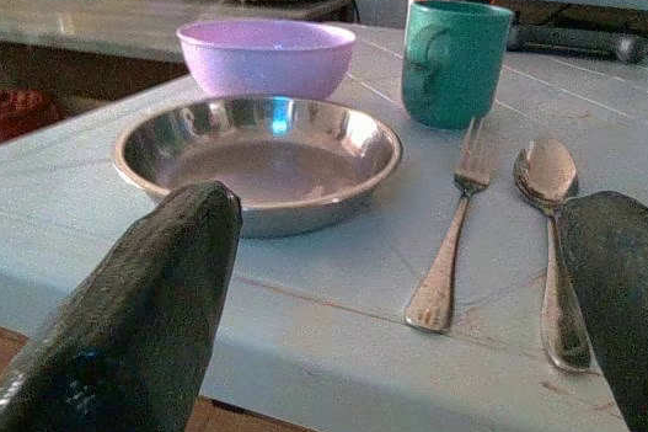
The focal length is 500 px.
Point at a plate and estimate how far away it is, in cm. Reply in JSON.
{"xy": [300, 160], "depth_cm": 32.2}
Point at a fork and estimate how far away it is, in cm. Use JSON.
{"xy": [429, 310], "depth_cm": 20.1}
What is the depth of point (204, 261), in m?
0.080
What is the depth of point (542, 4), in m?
0.802
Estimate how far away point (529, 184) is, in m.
0.304
